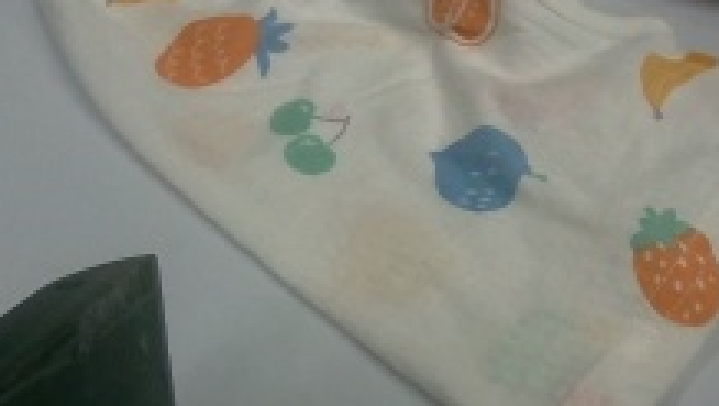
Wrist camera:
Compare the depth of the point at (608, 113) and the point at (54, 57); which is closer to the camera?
the point at (608, 113)
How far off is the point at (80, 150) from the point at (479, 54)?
roughly 12.0 cm
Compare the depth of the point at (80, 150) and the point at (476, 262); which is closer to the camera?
the point at (476, 262)
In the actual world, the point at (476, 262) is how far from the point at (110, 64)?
roughly 12.9 cm
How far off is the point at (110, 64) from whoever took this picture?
roughly 22.9 cm
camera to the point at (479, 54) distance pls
roughly 22.8 cm
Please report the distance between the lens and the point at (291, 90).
roughly 22.1 cm
